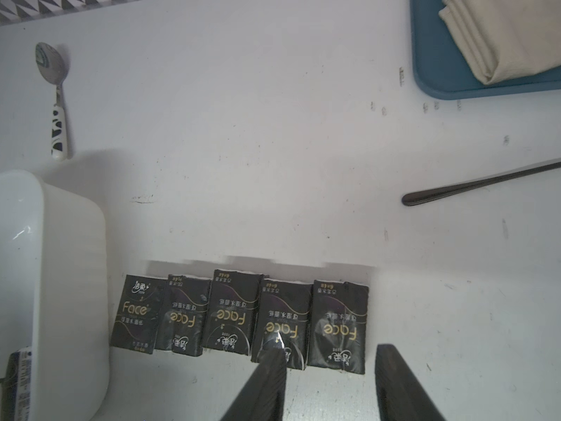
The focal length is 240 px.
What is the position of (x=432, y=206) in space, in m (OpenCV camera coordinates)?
(0.134, -0.003, 0.192)

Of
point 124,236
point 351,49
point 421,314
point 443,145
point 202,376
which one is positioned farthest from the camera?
point 124,236

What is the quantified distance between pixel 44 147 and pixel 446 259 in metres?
0.485

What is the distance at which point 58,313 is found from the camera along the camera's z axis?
21.7cm

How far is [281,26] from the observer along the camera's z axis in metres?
0.283

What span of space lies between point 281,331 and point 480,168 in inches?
8.36

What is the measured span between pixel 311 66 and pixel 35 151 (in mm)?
371

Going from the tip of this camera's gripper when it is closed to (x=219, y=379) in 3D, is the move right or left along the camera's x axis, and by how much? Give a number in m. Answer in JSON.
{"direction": "left", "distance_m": 0.070}

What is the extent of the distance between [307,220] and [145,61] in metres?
0.295

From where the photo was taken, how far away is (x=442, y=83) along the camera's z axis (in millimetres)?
202

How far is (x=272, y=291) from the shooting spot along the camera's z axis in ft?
0.638

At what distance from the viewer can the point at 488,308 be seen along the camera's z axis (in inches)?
6.47

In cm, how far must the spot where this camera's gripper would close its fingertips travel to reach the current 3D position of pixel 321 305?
9.1

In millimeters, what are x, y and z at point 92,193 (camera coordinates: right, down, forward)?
(-220, -18, 309)

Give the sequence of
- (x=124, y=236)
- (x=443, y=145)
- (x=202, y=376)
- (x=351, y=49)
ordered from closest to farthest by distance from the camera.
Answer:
(x=443, y=145) < (x=202, y=376) < (x=351, y=49) < (x=124, y=236)

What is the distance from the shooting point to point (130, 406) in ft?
0.773

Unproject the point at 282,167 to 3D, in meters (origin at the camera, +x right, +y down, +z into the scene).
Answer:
(0.004, -0.040, 0.244)

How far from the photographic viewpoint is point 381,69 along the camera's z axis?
0.769 feet

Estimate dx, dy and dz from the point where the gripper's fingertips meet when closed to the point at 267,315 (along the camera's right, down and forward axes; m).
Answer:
(-0.026, 0.026, 0.099)

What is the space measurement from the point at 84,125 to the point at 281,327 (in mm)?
348

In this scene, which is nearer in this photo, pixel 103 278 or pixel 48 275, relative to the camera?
pixel 48 275

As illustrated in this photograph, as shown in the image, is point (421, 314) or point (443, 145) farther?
point (443, 145)

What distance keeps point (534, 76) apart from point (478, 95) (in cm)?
4.1

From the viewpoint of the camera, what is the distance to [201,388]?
220mm

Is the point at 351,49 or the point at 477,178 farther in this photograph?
the point at 351,49

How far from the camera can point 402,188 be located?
8.01 inches

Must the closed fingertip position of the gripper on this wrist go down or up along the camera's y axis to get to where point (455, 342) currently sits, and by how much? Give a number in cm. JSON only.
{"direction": "down", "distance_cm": 4.3}
